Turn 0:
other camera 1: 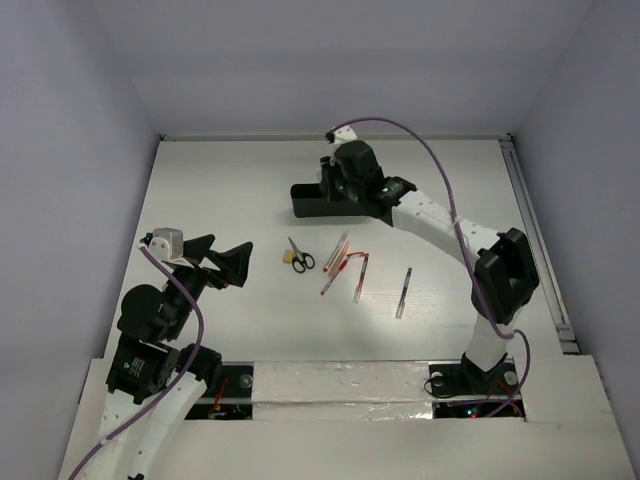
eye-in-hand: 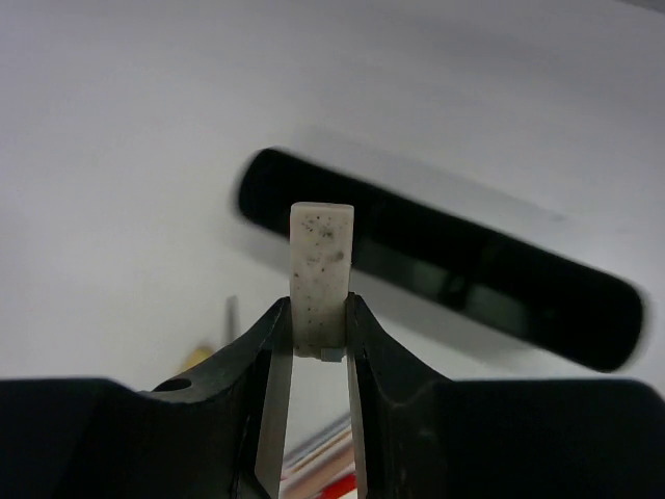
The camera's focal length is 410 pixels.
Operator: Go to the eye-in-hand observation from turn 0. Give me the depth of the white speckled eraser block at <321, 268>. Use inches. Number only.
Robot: 5.5
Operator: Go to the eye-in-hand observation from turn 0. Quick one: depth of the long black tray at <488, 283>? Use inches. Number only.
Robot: 9.3
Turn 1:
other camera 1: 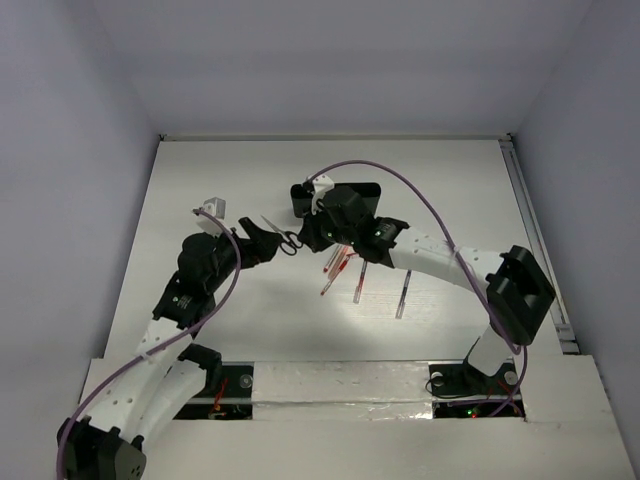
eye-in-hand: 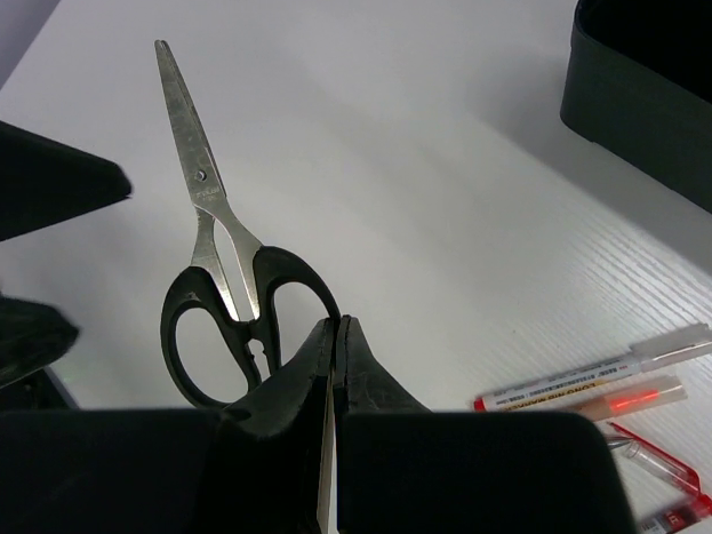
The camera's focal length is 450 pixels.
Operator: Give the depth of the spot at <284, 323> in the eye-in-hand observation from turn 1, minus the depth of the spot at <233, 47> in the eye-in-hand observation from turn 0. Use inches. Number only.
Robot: -2.6
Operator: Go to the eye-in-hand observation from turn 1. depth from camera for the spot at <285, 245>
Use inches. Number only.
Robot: 13.0
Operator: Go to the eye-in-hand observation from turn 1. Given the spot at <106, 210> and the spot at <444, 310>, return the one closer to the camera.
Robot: spot at <444, 310>
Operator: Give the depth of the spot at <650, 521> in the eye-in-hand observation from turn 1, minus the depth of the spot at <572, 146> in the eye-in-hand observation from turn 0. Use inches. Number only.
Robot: -3.4
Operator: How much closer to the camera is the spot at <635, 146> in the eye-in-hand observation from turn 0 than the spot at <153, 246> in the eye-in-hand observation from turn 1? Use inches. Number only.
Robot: 2.1
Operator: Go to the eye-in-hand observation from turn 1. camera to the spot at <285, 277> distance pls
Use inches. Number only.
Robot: 5.6
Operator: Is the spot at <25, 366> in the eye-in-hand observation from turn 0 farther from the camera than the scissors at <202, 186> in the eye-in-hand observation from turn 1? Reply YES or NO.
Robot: YES
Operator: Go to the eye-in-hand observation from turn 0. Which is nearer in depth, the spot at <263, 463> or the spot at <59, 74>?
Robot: spot at <263, 463>
